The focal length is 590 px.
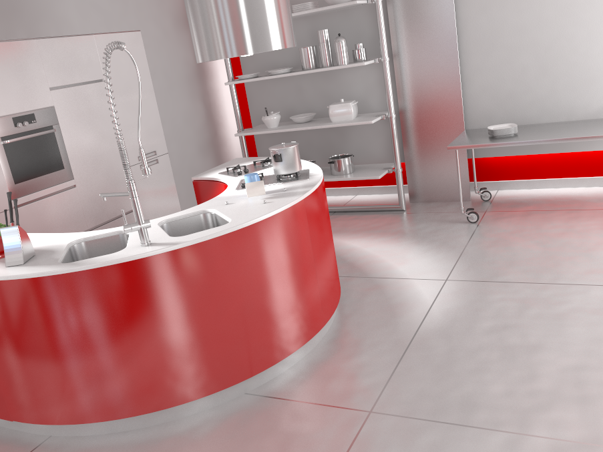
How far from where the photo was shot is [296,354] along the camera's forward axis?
3.26 m

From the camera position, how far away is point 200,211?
3.26 m

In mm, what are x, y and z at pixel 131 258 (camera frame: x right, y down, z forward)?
(-759, 146, 2643)

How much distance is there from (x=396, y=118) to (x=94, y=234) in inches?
137

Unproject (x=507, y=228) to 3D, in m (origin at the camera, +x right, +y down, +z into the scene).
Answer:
(1.65, 0.02, 4.75)

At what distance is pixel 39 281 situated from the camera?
264cm

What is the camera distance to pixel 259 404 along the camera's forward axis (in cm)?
293

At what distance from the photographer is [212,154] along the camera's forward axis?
6485 mm

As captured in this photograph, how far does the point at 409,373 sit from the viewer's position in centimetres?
298

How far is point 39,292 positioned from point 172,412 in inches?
33.8

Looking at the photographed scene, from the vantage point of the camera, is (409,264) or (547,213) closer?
(409,264)

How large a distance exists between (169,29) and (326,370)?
4122 mm

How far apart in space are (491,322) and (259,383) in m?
1.34

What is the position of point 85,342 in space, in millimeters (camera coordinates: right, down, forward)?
(-989, 533, 2722)

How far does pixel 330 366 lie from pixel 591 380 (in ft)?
4.12

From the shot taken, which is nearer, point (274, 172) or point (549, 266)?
point (274, 172)

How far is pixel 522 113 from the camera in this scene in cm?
522

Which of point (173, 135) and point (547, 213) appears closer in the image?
point (547, 213)

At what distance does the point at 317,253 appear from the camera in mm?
3358

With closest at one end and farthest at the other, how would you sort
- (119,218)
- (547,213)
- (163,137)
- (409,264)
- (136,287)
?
(136,287) < (409,264) < (547,213) < (119,218) < (163,137)

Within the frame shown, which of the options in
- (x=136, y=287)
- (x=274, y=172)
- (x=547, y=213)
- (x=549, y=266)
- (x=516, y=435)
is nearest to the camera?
(x=516, y=435)

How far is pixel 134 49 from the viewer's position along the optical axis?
544cm

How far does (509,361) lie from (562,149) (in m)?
2.89
